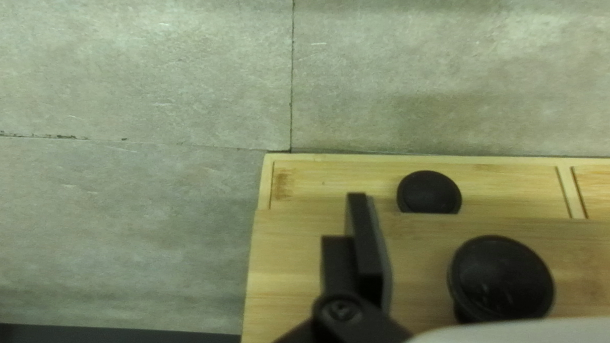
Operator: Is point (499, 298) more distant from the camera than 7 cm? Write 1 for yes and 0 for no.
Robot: 1
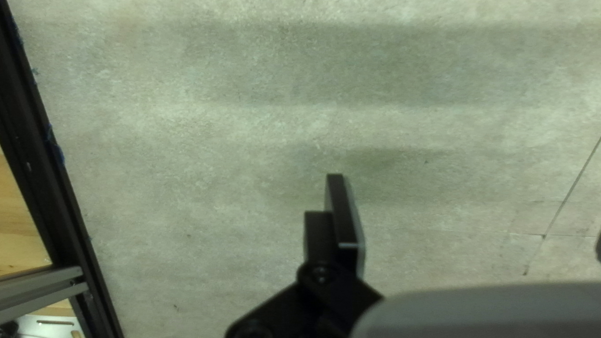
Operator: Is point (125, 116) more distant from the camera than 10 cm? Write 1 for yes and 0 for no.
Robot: 1
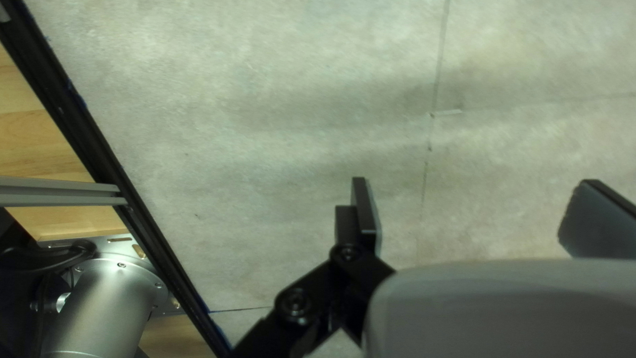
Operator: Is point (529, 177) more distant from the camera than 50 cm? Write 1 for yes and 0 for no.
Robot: 0
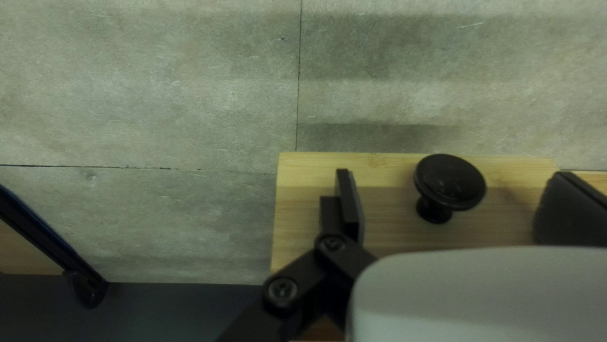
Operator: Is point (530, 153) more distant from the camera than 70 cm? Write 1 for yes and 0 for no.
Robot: 0
